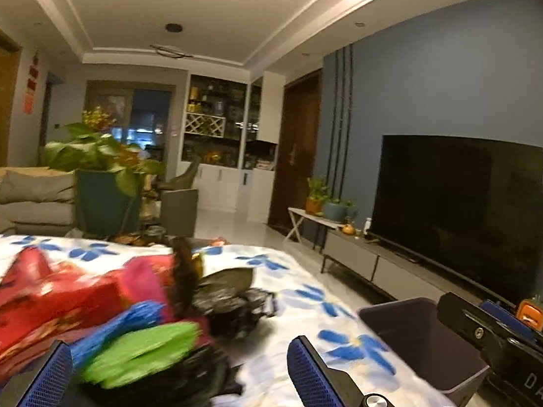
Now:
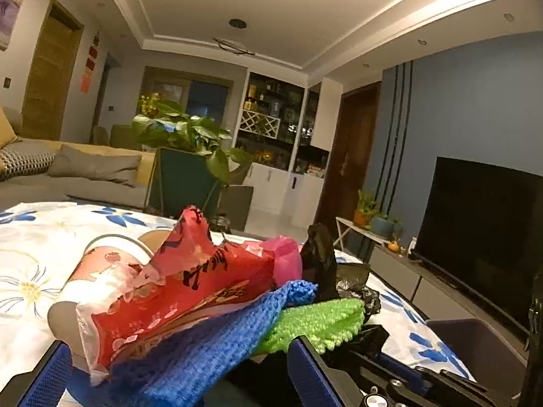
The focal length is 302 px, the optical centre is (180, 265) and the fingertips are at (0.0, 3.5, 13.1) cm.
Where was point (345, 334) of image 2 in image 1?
[157, 364]
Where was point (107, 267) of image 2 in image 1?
out of view
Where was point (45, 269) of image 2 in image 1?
out of view
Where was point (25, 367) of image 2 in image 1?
out of view
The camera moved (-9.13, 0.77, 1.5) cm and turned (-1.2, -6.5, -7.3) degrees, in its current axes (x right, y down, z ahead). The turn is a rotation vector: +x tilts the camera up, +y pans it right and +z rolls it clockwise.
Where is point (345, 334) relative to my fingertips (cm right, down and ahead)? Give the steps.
Match in image 1: (157, 364)
Lens distortion: too large to triangulate
Depth by eye ≈ 15.3 cm
Right of the camera ≈ 9.6 cm
Down from the camera ≈ 4.0 cm
From the fingertips = (right, down, depth) − fingertips = (9.6, 4.0, 15.3) − (0.0, 3.5, 13.1) = (9.6, 0.5, 2.2) cm
Would closing now pinch that exact spot? no
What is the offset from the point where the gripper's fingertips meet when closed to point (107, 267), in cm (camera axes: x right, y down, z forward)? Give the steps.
Match in image 1: out of view, so can't triangulate
Depth by eye ≈ 20.0 cm
Right of the camera = (x − centre x) × depth ÷ focal length = (107 − 180) × 20.0 ÷ 302 = -4.8 cm
Down from the camera = (y − centre y) × depth ÷ focal length = (267 − 265) × 20.0 ÷ 302 = 0.1 cm
From the fingertips = (right, down, depth) − fingertips = (-4.8, 0.1, 20.0) − (0.0, 3.5, 13.1) = (-4.8, -3.4, 6.9) cm
Would closing now pinch that exact spot? no
